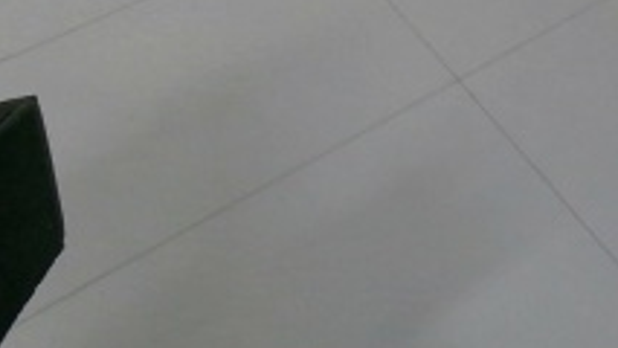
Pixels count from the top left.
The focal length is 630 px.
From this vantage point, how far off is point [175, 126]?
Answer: Point [175, 126] appears at a camera distance of 21.8 centimeters.
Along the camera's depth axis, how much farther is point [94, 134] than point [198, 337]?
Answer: The depth of point [94, 134] minus the depth of point [198, 337] comes out to 3.1 centimeters.
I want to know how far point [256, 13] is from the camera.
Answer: Looking through the camera, point [256, 13] is about 24.0 centimeters away.
